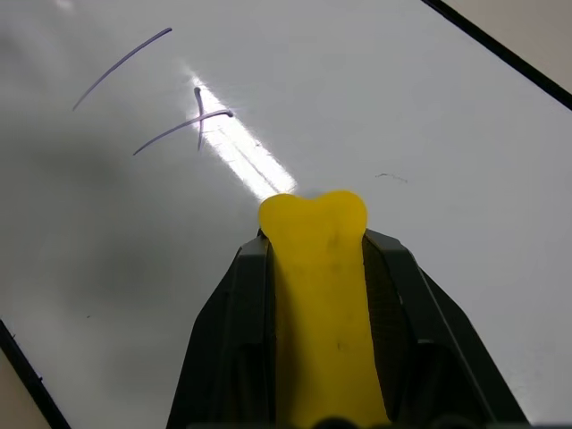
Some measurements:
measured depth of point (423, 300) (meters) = 0.07
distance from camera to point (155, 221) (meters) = 0.12
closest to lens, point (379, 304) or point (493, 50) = point (379, 304)
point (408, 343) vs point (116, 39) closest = point (408, 343)
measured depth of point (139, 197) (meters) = 0.13
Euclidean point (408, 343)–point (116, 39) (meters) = 0.15
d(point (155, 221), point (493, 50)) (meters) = 0.14
